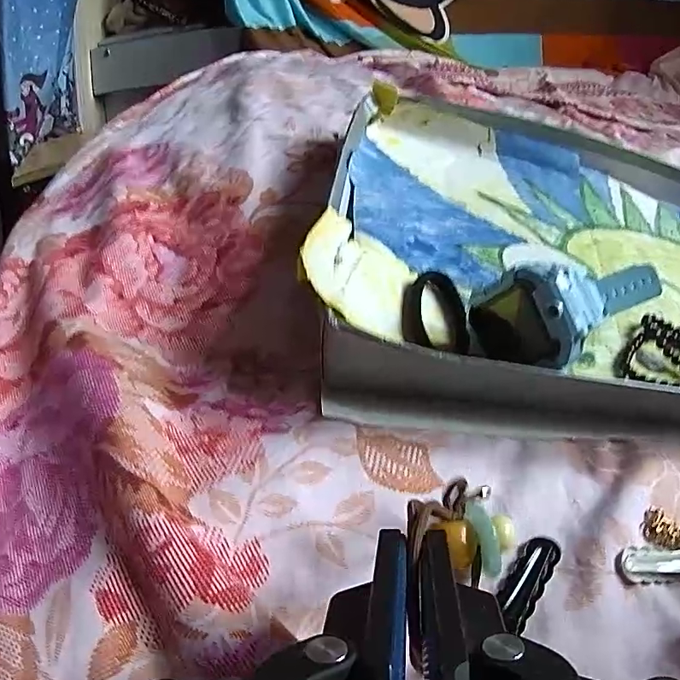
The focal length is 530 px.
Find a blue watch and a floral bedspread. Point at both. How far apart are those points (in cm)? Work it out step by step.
Blue watch: pixel (538, 316), depth ≈ 18.5 cm
Floral bedspread: pixel (107, 489), depth ≈ 14.0 cm
Offset across the image ≈ 15.1 cm
Depth offset = 18.5 - 14.0 = 4.5 cm
Straight-line distance = sqrt(offset across the image^2 + depth offset^2) = sqrt(15.1^2 + 4.5^2) = 15.8 cm
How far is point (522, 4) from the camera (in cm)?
117.2
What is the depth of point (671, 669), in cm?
14.7
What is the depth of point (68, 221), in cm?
28.2
